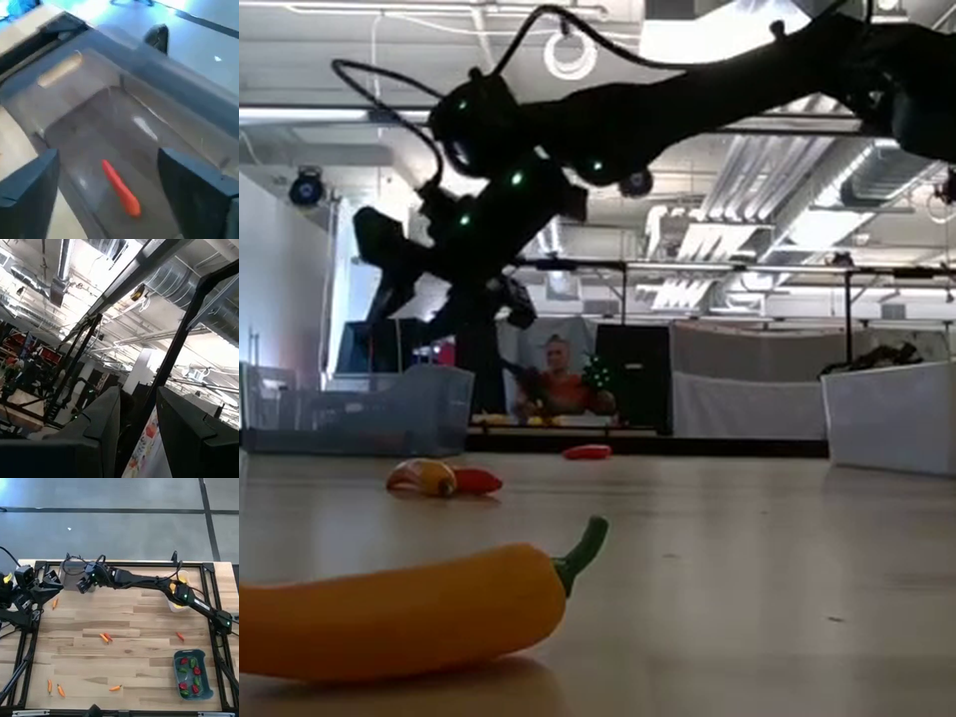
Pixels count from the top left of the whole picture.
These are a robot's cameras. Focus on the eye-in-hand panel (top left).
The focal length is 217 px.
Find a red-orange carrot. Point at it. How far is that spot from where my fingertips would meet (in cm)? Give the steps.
Where the fingertips would meet: pixel (113, 156), depth ≈ 10.9 cm
Red-orange carrot: pixel (119, 189), depth ≈ 20.7 cm
Forward = object depth - fingertip depth = 20.7 - 10.9 = 9.8 cm
Right of the fingertips ≈ 1.6 cm
Down from the fingertips ≈ 4.8 cm
Straight-line distance = sqrt(forward^2 + right^2 + down^2) = sqrt(9.8^2 + 1.6^2 + 4.8^2) = 11.0 cm
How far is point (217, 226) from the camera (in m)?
0.064
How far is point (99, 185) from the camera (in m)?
0.219
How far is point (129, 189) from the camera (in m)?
0.210
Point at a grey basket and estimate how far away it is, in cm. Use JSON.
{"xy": [82, 133], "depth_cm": 25.8}
